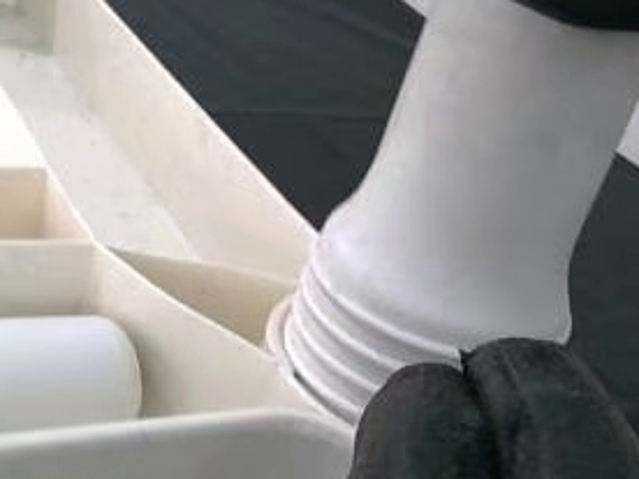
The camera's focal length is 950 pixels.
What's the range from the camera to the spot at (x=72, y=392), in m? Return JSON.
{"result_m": 0.178}
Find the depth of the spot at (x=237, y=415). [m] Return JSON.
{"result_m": 0.163}
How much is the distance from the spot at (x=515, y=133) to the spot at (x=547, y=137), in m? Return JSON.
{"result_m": 0.006}
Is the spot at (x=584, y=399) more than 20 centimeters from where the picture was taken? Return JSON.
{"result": false}
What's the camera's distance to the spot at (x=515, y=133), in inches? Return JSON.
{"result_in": 6.9}
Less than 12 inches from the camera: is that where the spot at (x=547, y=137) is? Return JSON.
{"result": true}
